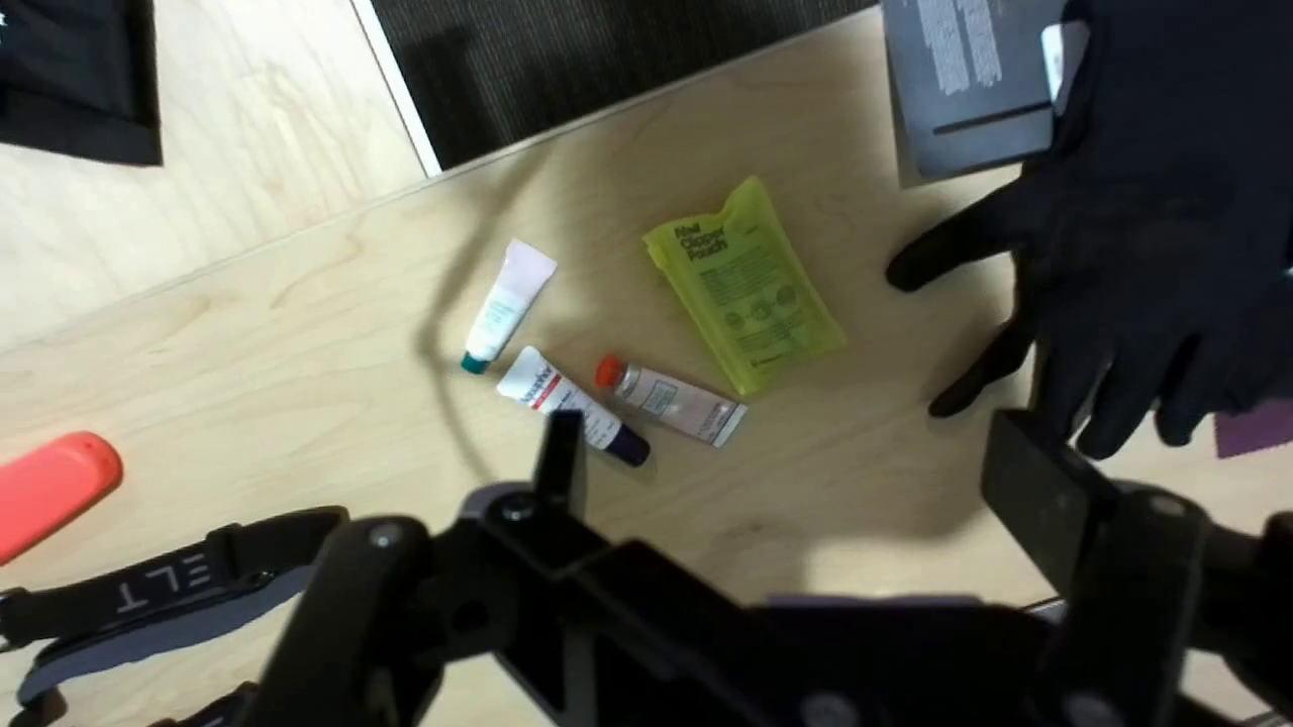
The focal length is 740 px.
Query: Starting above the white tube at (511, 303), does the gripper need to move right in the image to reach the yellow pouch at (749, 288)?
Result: yes
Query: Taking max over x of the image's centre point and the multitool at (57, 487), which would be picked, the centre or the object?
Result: the centre
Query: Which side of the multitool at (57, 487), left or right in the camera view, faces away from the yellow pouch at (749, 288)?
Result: left
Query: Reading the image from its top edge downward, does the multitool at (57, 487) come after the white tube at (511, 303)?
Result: yes
